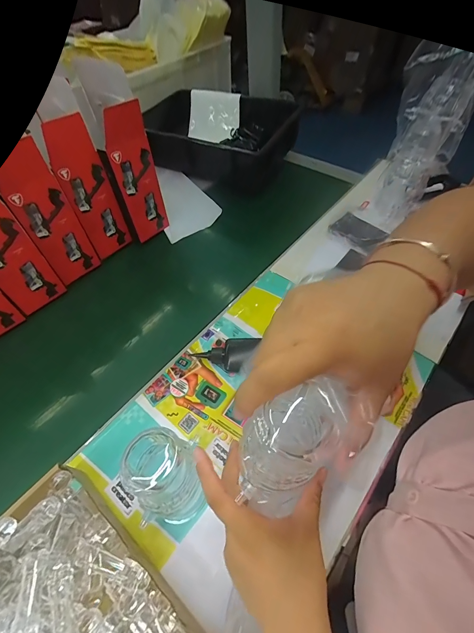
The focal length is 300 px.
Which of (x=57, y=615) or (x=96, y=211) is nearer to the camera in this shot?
(x=57, y=615)

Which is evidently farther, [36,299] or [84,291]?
[84,291]

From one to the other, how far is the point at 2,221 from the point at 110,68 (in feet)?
0.994

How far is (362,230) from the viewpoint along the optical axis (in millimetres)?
641

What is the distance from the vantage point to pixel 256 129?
76.8 cm

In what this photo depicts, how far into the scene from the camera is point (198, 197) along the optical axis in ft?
2.483

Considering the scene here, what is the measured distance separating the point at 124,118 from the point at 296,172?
63.5cm

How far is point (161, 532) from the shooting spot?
0.361m

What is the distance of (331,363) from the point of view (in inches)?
6.51

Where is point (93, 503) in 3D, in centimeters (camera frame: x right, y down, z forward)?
(-16.2, 21.0, 33.9)

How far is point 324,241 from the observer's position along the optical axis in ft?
2.032

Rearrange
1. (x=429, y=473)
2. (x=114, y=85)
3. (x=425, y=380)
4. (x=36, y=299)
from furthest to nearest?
(x=36, y=299)
(x=114, y=85)
(x=425, y=380)
(x=429, y=473)

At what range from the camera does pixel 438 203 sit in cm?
30.7

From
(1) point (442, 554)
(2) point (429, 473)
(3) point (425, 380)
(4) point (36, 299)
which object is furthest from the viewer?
(4) point (36, 299)

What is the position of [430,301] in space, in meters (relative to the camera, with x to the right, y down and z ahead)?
(0.130, -0.010, 0.202)

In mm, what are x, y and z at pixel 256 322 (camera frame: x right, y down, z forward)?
(36, 10, 542)

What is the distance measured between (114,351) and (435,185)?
2.911 ft

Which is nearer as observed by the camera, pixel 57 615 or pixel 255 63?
pixel 57 615

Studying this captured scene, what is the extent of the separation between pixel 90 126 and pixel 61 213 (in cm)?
22.6

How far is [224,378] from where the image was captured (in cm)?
47.9

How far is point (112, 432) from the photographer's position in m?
0.438

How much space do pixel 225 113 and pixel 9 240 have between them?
0.640 meters

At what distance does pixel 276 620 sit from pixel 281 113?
3.007 feet
